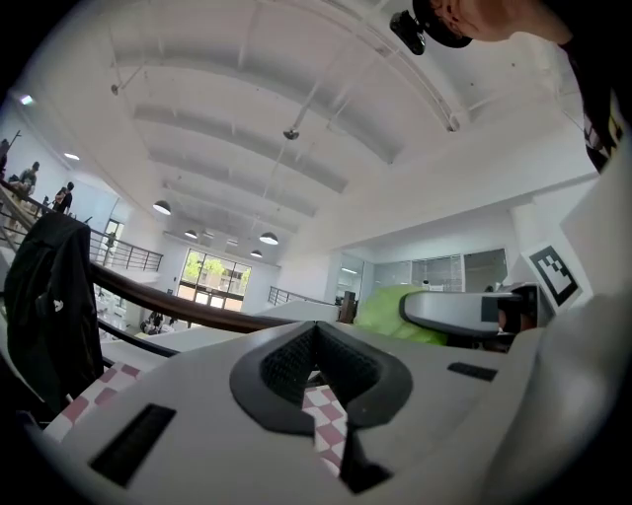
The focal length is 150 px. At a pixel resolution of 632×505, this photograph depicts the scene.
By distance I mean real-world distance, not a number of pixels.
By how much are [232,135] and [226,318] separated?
344.1 cm

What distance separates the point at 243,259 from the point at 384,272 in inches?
216.03

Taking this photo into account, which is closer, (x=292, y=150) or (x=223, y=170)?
(x=292, y=150)

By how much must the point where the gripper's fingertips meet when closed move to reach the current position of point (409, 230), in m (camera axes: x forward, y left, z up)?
(1.783, -1.332, 0.338)

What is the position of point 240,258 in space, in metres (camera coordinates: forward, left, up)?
(6.020, 3.188, -0.370)

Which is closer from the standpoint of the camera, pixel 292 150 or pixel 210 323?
pixel 210 323

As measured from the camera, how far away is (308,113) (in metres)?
1.787

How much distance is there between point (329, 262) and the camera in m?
3.578

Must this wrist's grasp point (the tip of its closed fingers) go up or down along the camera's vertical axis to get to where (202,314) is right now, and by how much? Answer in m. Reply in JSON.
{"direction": "down", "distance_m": 0.178}

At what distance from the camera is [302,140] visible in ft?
7.783

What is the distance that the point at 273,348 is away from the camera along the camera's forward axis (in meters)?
0.067

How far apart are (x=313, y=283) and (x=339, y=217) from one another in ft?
6.031

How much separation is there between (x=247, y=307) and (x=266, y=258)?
2.245 metres

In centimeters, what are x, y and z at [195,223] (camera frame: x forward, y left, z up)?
(518.7, 497.6, 112.6)

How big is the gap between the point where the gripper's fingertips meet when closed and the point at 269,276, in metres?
6.574

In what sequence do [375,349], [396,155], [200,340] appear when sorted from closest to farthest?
[375,349], [200,340], [396,155]

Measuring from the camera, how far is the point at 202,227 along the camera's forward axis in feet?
17.452

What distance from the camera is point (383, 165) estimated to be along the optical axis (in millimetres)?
2376

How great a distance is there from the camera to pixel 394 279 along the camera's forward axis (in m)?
3.743

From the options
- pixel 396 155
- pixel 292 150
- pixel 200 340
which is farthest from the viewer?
pixel 292 150

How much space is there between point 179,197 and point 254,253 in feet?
11.747

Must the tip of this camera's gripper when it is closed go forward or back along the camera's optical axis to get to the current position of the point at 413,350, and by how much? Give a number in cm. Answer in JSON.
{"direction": "back", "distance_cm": 5.1}

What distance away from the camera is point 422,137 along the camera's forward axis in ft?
5.502

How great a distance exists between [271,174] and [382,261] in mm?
3788

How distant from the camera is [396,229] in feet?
6.461

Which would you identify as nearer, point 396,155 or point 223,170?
point 396,155

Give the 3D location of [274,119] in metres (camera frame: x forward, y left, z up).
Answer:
(2.019, 0.693, 2.242)
